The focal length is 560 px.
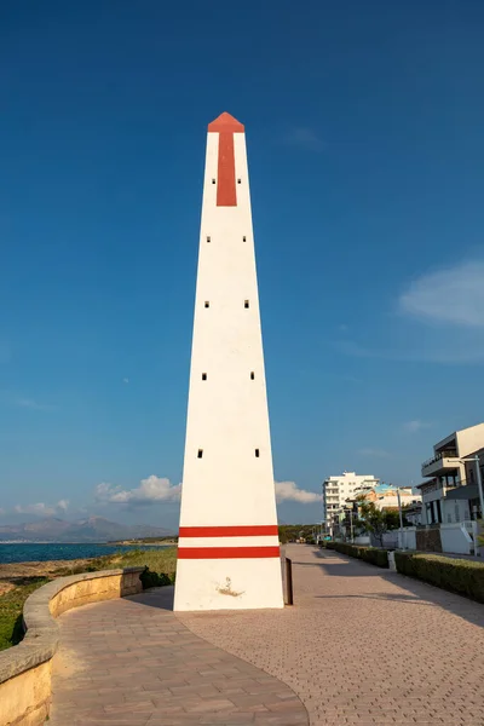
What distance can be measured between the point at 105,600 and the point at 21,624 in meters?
6.05

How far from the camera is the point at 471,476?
51812 millimetres

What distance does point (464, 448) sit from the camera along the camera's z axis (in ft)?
182

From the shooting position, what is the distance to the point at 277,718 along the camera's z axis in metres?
6.43

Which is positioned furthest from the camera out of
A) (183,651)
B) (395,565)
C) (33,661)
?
(395,565)

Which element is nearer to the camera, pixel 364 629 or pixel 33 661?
pixel 33 661

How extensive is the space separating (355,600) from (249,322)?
914cm

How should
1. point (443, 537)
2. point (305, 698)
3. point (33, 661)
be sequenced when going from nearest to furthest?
point (33, 661)
point (305, 698)
point (443, 537)

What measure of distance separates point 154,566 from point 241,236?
18388 mm

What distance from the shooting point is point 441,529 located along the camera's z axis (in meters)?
39.8

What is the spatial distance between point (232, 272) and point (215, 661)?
38.3 feet

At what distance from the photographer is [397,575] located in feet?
85.5

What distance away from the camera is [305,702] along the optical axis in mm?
7039

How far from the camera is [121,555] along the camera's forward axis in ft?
150

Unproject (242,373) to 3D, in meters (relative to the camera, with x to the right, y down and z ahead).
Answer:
(0.02, 0.31, 17.02)

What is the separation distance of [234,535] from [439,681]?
8.57 metres

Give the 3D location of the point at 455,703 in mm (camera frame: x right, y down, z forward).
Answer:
(2596, 4140, 6859)

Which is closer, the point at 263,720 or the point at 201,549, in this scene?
the point at 263,720

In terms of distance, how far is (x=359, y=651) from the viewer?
392 inches

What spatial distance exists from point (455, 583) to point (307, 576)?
32.6 feet

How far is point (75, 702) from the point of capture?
7.00 m

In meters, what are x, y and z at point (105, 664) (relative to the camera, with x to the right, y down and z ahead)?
(-2.16, 4.79, 8.96)

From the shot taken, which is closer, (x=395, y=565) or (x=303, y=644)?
(x=303, y=644)
